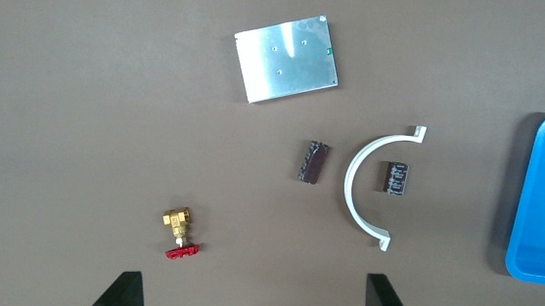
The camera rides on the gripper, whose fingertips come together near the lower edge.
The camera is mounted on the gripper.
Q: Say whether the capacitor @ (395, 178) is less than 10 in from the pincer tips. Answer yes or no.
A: No.
